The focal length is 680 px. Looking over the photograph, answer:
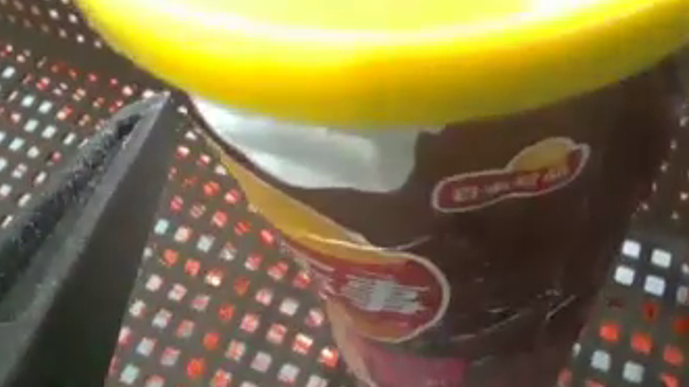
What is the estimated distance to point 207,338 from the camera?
10.02 inches

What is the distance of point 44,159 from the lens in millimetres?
303

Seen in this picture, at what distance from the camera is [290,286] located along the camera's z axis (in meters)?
0.257

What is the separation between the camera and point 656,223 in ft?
0.776

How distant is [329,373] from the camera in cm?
23.9

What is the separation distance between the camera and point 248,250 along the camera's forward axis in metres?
0.267

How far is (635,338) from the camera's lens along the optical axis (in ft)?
0.749

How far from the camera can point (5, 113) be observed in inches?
12.51

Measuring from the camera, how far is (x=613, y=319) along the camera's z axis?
230 millimetres
